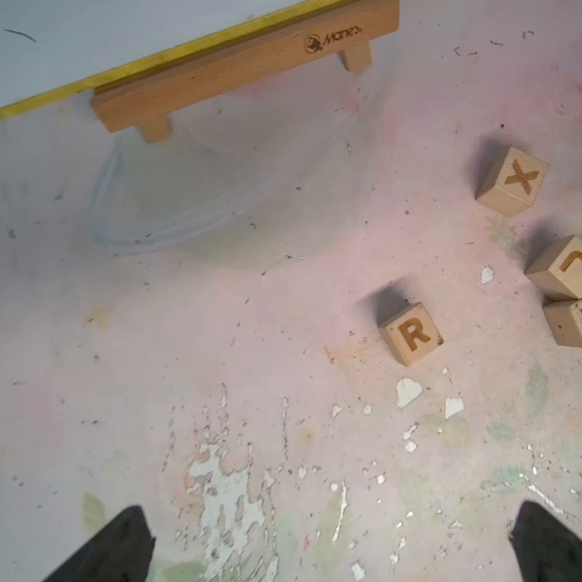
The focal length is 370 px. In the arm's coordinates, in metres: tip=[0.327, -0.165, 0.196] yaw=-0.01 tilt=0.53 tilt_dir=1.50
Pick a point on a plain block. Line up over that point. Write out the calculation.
Plain block: at (514, 177)
Going straight down, the gripper lands at: (321, 387)
Offset right in the image ~ 0.128 m
Offset up in the image ~ 0.134 m
Image right, in the arm's axes = (cos(yaw), sin(yaw)) = (cos(-0.01), sin(-0.01)) = (1.000, -0.010)
Image up, in the arm's axes = (-sin(yaw), cos(yaw)) = (0.010, 1.000)
Move = offset right * image right + offset up * image up = 0.128 * (1.000, -0.010) + 0.134 * (0.010, 1.000) = (0.129, 0.133) m
Target = tip + move = (0.327, -0.165) + (0.129, 0.133) = (0.456, -0.032) m
Length of the move = sqrt(0.129**2 + 0.133**2) = 0.185 m
Lined up before moving (within 0.02 m)? 0.185 >= 0.02, so no
